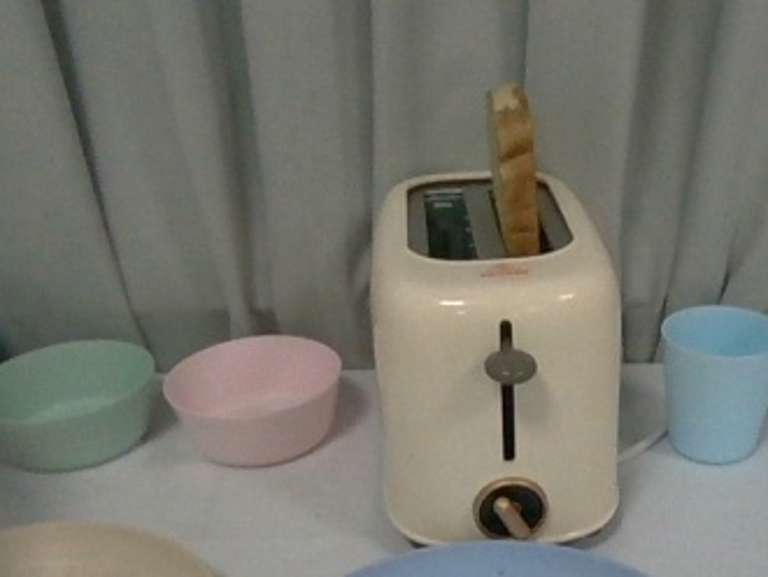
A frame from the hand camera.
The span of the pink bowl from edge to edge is eleven centimetres.
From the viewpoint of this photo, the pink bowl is sixty-seven centimetres away.
